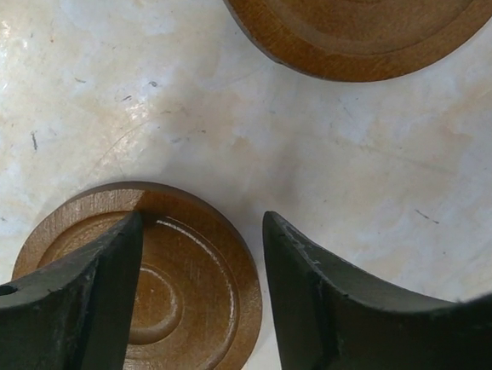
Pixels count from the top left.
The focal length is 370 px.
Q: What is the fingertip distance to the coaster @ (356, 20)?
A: 0.093 metres
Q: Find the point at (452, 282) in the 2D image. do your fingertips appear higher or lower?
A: higher
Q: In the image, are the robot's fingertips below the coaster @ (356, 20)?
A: yes
